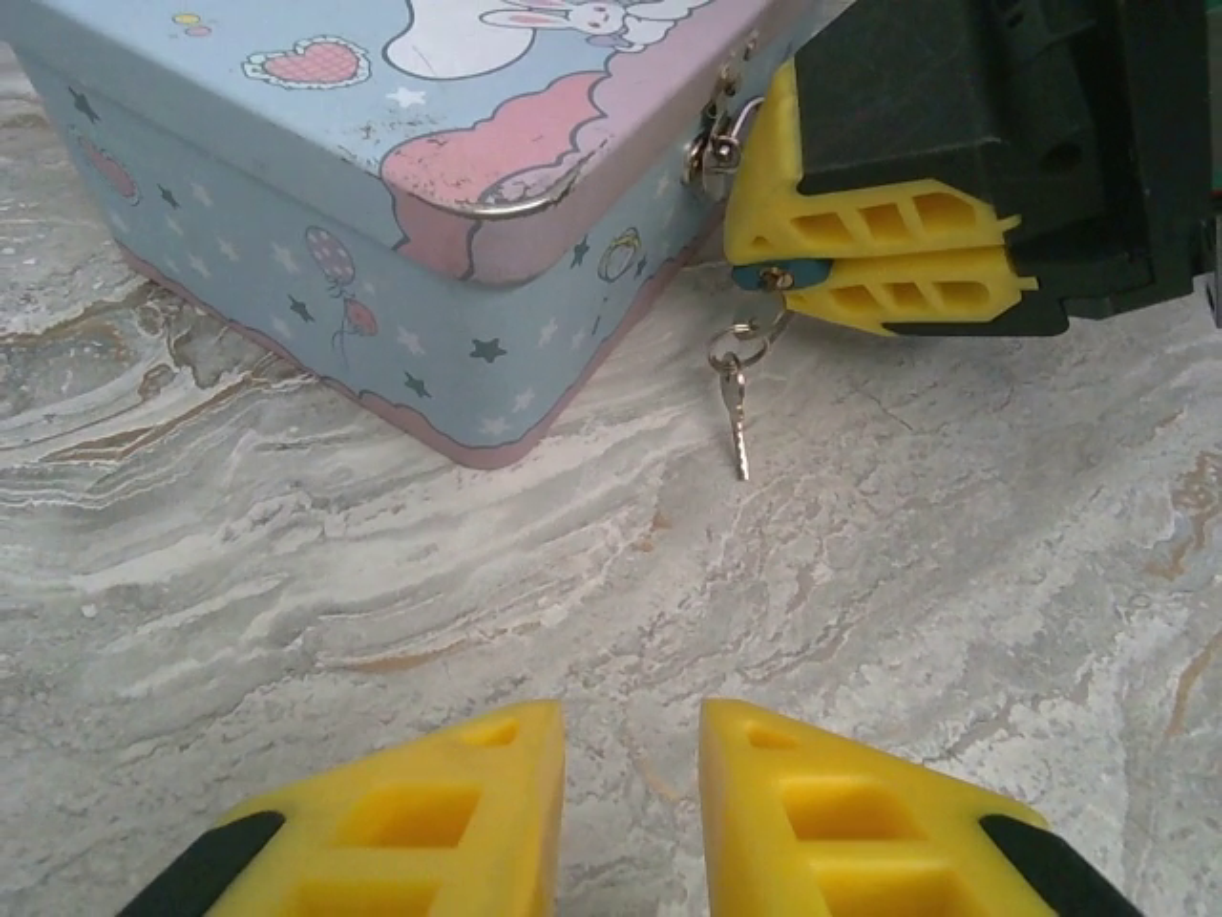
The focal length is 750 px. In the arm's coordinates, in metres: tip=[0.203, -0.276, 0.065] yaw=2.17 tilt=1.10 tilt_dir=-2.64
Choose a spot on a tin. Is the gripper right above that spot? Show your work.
Tin: at (289, 287)
Spot straight below the gripper: (570, 817)
Offset right in the picture ~ -0.066 m
Offset up in the picture ~ 0.093 m
Picture right, in the arm's axes = (cos(yaw), sin(yaw)) = (cos(2.17), sin(2.17)) = (-0.564, 0.826)
Picture up, in the arm's axes = (-sin(yaw), cos(yaw)) = (-0.826, -0.564)
Move = offset right * picture right + offset up * picture up = -0.066 * (-0.564, 0.826) + 0.093 * (-0.826, -0.564) = (-0.040, -0.107) m
New position = tip + move = (0.203, -0.276) + (-0.040, -0.107) = (0.163, -0.383) m
Distance to move = sqrt((-0.040)**2 + (-0.107)**2) = 0.114 m
Lined up (within 0.02 m)? 0.114 >= 0.02, so no
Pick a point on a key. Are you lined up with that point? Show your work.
Key: at (739, 426)
Spot straight below the gripper: (570, 817)
Offset right in the picture ~ 0.038 m
Offset up in the picture ~ 0.091 m
Picture right, in the arm's axes = (cos(yaw), sin(yaw)) = (cos(2.17), sin(2.17)) = (-0.564, 0.826)
Picture up, in the arm's axes = (-sin(yaw), cos(yaw)) = (-0.826, -0.564)
Move = offset right * picture right + offset up * picture up = 0.038 * (-0.564, 0.826) + 0.091 * (-0.826, -0.564) = (-0.097, -0.020) m
New position = tip + move = (0.203, -0.276) + (-0.097, -0.020) = (0.106, -0.296) m
Distance to move = sqrt((-0.097)**2 + (-0.020)**2) = 0.099 m
Lined up (within 0.02 m)? 0.099 >= 0.02, so no
